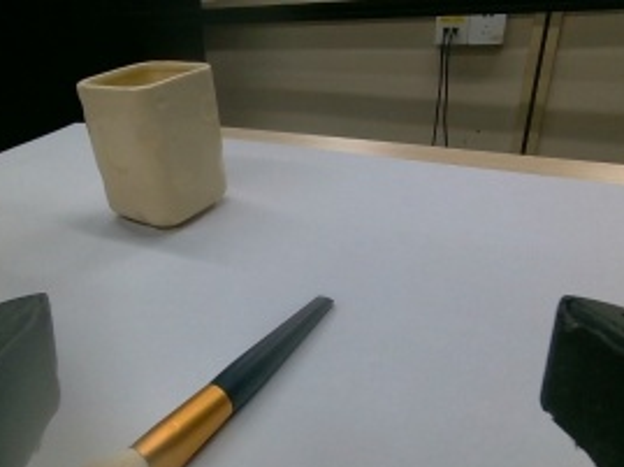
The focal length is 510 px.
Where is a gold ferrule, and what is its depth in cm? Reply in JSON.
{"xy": [175, 437], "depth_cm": 20.0}
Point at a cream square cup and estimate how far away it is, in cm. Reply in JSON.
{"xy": [149, 101], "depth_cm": 33.7}
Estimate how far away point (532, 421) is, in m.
0.206
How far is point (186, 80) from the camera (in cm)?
35.2
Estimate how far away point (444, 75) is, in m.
1.370
